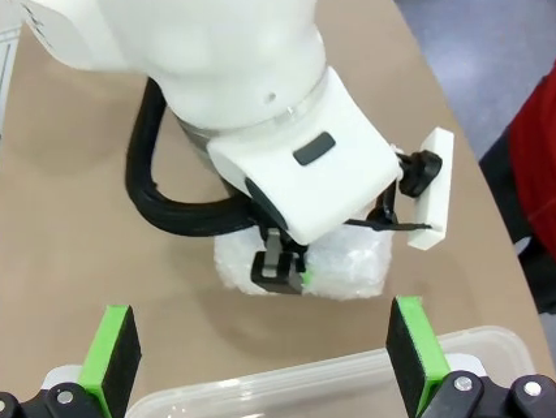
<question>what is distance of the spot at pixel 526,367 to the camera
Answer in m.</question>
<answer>I'd say 0.331 meters.</answer>
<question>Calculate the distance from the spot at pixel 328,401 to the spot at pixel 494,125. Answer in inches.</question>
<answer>About 62.0 inches apart.</answer>
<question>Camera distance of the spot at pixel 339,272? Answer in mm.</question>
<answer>Roughly 391 millimeters from the viewpoint.</answer>
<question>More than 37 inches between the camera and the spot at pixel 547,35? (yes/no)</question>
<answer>Yes</answer>
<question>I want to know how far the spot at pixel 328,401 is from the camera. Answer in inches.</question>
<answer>16.8 inches or so.</answer>
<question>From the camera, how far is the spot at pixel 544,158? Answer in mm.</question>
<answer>I'd estimate 589 millimeters.</answer>
